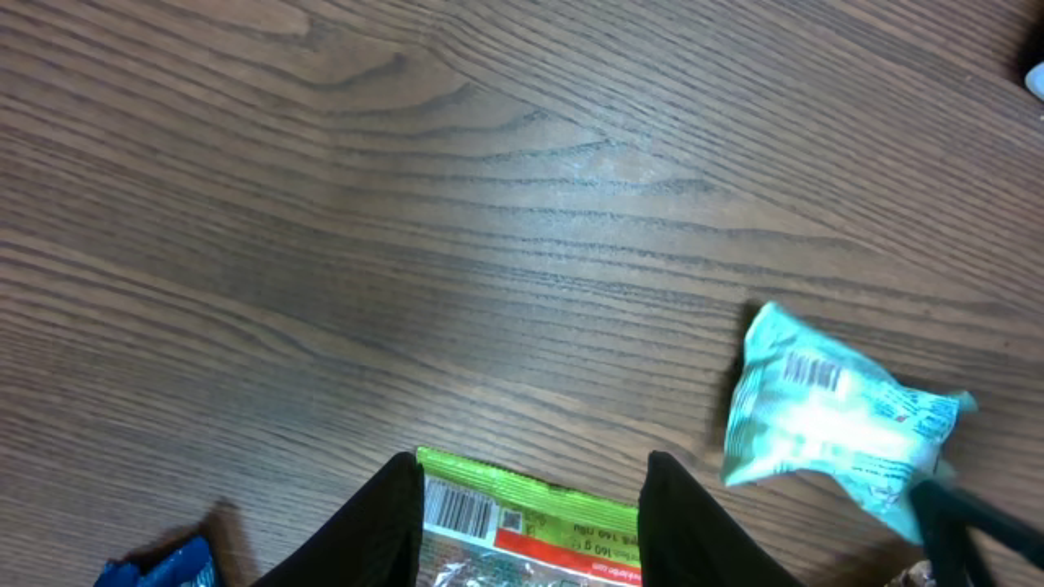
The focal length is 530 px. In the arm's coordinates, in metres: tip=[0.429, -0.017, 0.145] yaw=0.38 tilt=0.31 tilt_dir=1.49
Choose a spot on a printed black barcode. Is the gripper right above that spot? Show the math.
Printed black barcode: at (459, 507)
Going straight down, the gripper lands at: (475, 310)
Offset right in the image ≈ -0.009 m
Offset up in the image ≈ -0.088 m
Image right, in the arm's axes = (cos(yaw), sin(yaw)) = (cos(0.38), sin(0.38)) = (0.929, 0.371)
Image up, in the arm's axes = (-sin(yaw), cos(yaw)) = (-0.371, 0.929)
Move = offset right × image right + offset up × image up = -0.009 × (0.929, 0.371) + (-0.088) × (-0.371, 0.929) = (0.024, -0.085) m
New position = tip + move = (0.429, -0.017) + (0.024, -0.085) = (0.453, -0.102) m
Length of the move = √(0.024² + (-0.085)²) = 0.088 m
Lined up (within 0.02 m)? 0.088 ≥ 0.02, so no
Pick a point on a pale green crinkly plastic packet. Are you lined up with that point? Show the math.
Pale green crinkly plastic packet: at (827, 418)
Going straight down, the gripper lands at: (475, 310)
Offset right in the image ≈ 0.168 m
Offset up in the image ≈ -0.052 m
Image right, in the arm's axes = (cos(yaw), sin(yaw)) = (cos(0.38), sin(0.38)) = (0.929, 0.371)
Image up, in the arm's axes = (-sin(yaw), cos(yaw)) = (-0.371, 0.929)
Move = offset right × image right + offset up × image up = 0.168 × (0.929, 0.371) + (-0.052) × (-0.371, 0.929) = (0.175, 0.014) m
New position = tip + move = (0.429, -0.017) + (0.175, 0.014) = (0.604, -0.003) m
Length of the move = √(0.175² + 0.014²) = 0.176 m
Lined up (within 0.02 m)? 0.176 ≥ 0.02, so no
